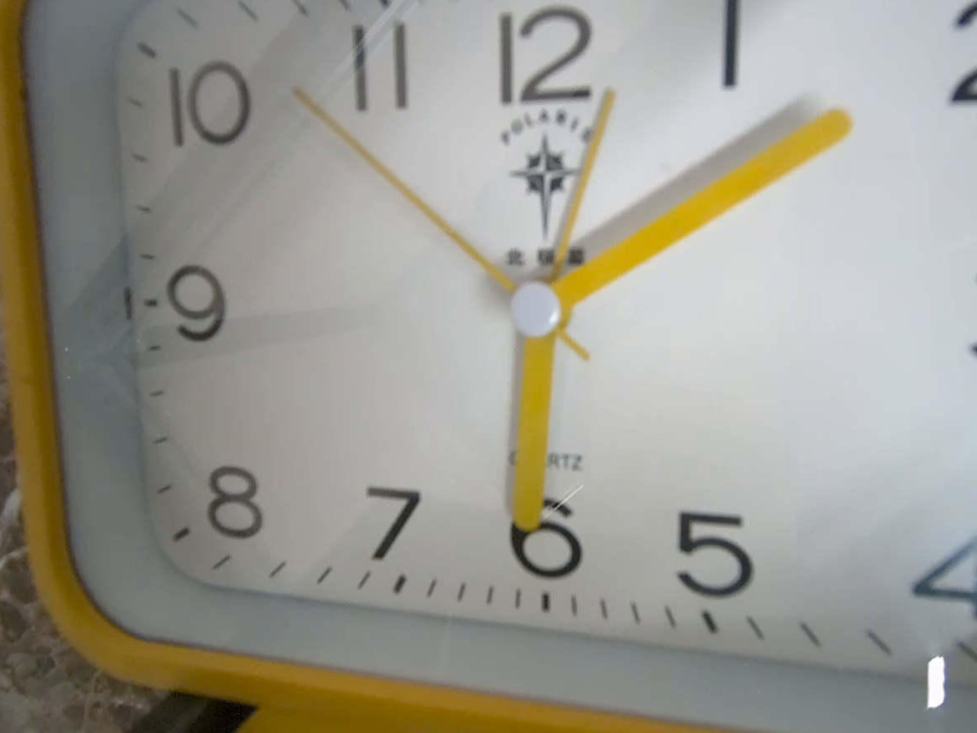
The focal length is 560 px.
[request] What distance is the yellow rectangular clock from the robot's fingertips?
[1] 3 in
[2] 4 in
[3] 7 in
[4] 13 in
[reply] [1]
